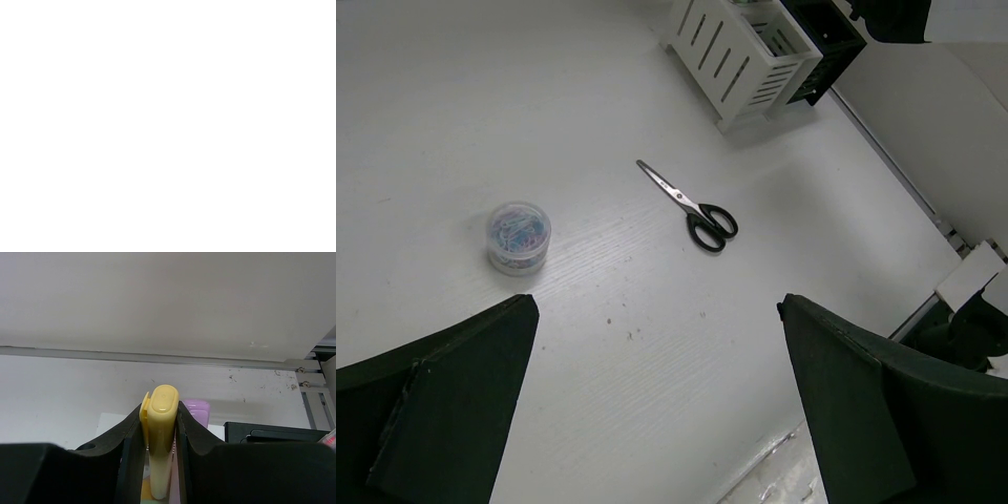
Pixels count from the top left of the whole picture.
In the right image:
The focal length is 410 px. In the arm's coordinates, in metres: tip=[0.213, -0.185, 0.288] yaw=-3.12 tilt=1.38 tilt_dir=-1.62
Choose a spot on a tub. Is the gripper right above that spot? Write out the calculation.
Tub: at (517, 236)
Where the gripper would land: (572, 405)
Offset right in the image ~ -0.071 m
Offset up in the image ~ 0.144 m
Image right, in the arm's axes = (cos(yaw), sin(yaw)) = (cos(-3.12), sin(-3.12)) = (-1.000, -0.022)
Image up, in the arm's axes = (-sin(yaw), cos(yaw)) = (0.022, -1.000)
Move = offset right * image right + offset up * image up = -0.071 * (-1.000, -0.022) + 0.144 * (0.022, -1.000) = (0.074, -0.142) m
New position = tip + move = (0.213, -0.185) + (0.074, -0.142) = (0.287, -0.327) m
Distance to move = sqrt(0.074**2 + (-0.142)**2) = 0.160 m
Lined up (within 0.02 m)? 0.160 >= 0.02, so no
